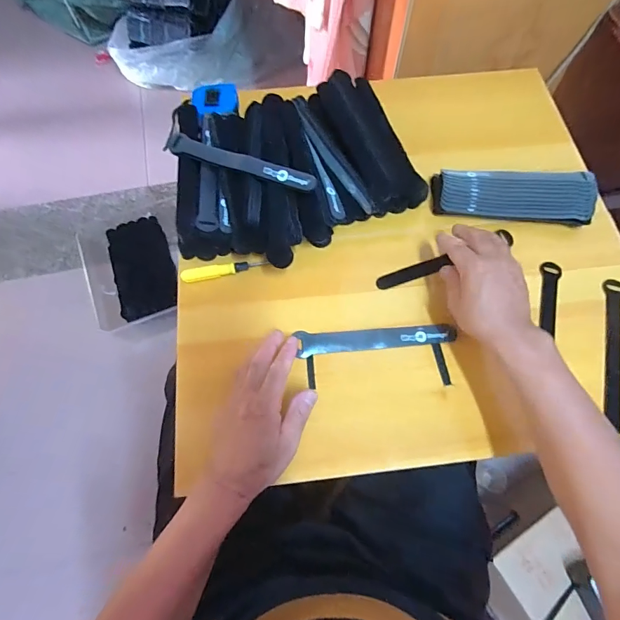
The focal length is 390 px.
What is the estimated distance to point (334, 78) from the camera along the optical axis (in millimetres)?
549

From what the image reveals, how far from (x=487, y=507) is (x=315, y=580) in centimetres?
51.0

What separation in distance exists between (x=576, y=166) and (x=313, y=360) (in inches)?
19.32

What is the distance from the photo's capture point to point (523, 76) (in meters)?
0.651

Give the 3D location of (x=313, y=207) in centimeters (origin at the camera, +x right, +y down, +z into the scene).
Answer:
(0.5, -12.8, 49.7)

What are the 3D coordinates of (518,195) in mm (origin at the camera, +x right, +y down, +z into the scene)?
(281, -155, 532)

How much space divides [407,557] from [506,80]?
28.67 inches

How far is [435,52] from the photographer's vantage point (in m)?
0.704

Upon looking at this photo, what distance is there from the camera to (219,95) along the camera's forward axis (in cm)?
59.3

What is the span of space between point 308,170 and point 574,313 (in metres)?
0.383

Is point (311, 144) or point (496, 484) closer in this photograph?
point (311, 144)

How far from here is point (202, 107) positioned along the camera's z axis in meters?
0.569

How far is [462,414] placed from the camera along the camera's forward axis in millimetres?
441

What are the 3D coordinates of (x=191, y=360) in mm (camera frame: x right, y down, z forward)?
(-138, 59, 460)

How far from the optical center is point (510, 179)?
0.534 meters

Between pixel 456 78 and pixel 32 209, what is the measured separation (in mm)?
1162

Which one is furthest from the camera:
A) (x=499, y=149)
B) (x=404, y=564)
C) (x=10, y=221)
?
(x=10, y=221)

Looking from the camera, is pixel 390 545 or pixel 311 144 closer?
pixel 390 545

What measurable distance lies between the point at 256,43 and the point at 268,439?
4.604ft

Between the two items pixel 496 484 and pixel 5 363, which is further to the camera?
pixel 5 363

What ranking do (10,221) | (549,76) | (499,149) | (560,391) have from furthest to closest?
(10,221), (549,76), (499,149), (560,391)

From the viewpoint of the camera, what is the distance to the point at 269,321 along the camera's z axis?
47.0 cm

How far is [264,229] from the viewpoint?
46.8 centimetres
